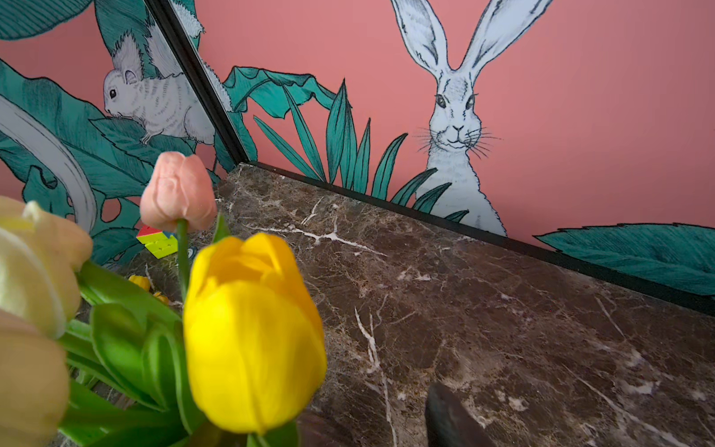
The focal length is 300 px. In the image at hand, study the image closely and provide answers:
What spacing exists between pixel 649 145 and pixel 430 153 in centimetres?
21.9

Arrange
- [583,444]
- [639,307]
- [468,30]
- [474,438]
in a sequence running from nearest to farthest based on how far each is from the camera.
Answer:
[474,438], [583,444], [468,30], [639,307]

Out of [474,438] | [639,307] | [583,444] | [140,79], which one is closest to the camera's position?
[474,438]

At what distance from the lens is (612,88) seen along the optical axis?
0.947ft

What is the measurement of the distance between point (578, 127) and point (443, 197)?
0.189m

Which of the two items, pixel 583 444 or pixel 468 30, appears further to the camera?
pixel 468 30

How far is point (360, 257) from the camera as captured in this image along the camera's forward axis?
0.454 meters

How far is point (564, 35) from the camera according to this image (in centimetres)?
28.3

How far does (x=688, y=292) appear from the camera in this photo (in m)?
0.363

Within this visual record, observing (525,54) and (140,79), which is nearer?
(525,54)

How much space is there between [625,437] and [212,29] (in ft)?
2.409

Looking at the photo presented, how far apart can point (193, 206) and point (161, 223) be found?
0.065 ft

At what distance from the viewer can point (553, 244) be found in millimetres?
423

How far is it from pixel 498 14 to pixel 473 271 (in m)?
0.266

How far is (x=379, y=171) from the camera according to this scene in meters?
0.519

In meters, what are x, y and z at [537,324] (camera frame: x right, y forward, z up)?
(0.197, 0.347, -0.104)

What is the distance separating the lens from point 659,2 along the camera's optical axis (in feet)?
0.794

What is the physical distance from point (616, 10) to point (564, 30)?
0.034 meters

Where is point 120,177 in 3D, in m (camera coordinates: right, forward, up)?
(-0.469, 0.552, 0.085)

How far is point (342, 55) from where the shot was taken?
1.353ft

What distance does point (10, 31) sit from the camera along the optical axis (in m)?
0.394

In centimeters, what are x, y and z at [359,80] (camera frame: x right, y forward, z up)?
(0.1, 42.5, 18.8)

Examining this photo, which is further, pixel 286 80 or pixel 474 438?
pixel 286 80
